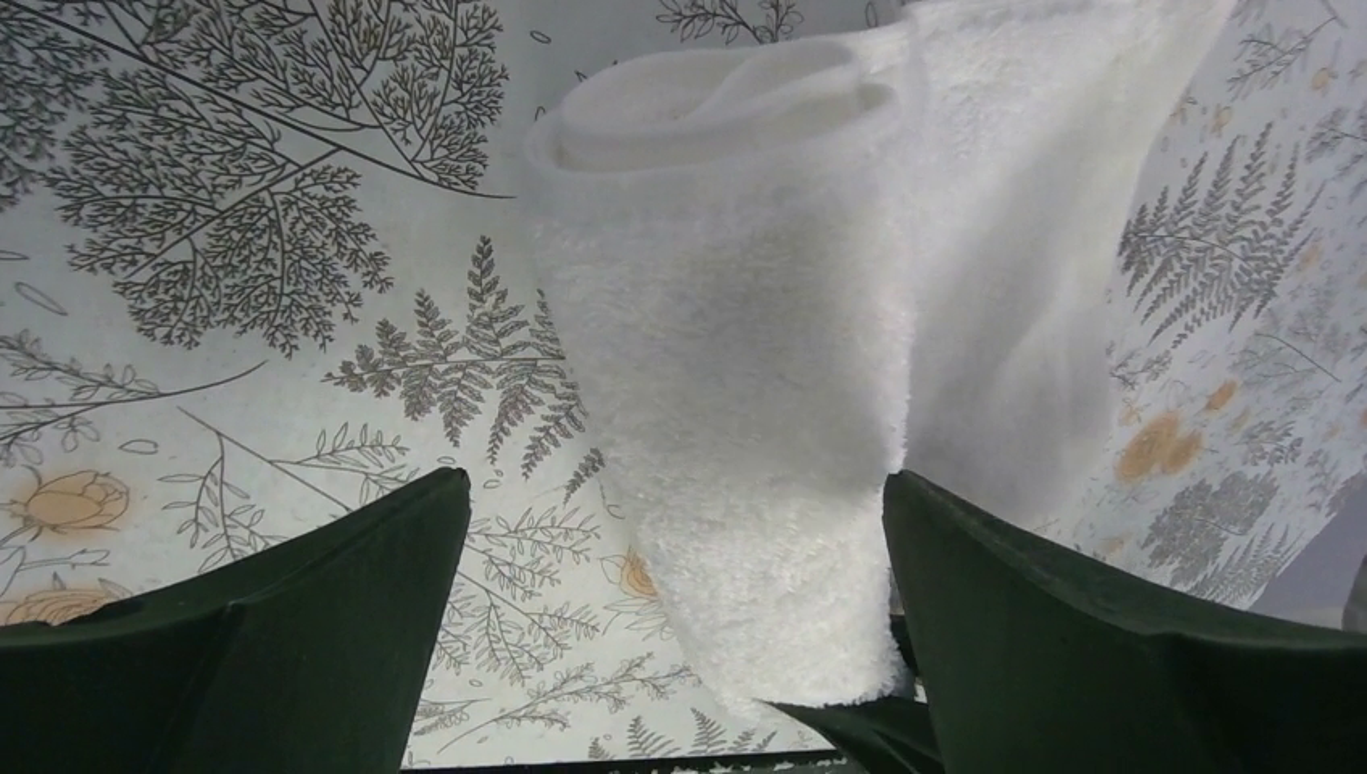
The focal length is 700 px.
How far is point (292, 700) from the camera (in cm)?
8.4
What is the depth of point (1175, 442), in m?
0.398
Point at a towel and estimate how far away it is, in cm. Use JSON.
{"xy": [719, 192], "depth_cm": 13.9}
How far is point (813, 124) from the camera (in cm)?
14.1
